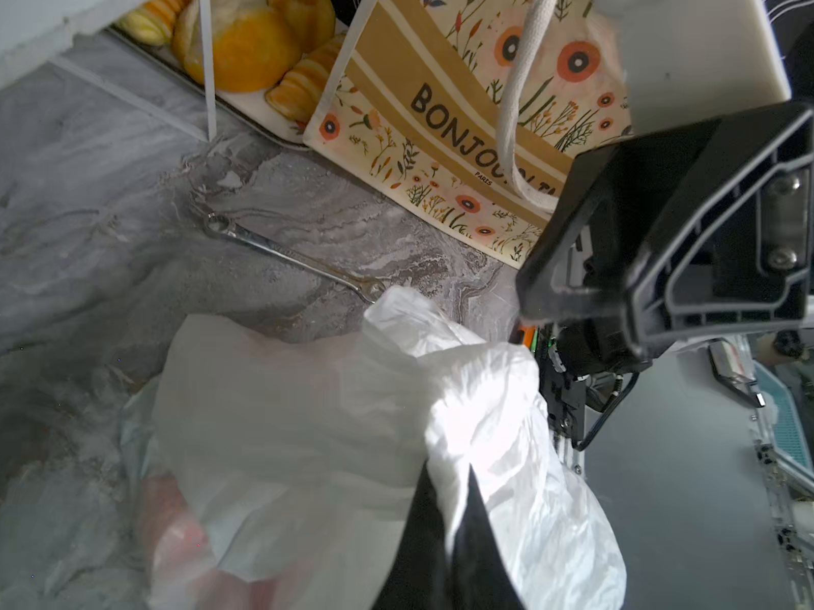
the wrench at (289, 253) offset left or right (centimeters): 15.9 to the left
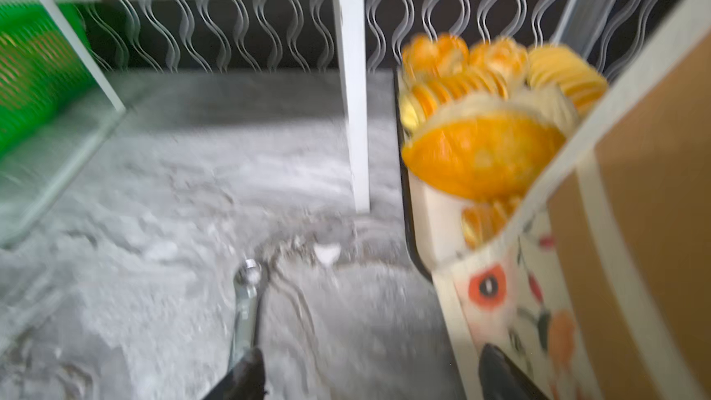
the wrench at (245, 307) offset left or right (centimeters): 8.5 to the left
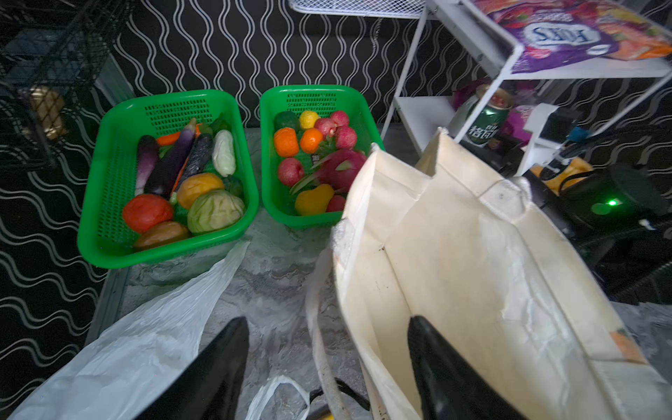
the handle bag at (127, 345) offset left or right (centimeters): 22.4 to the left
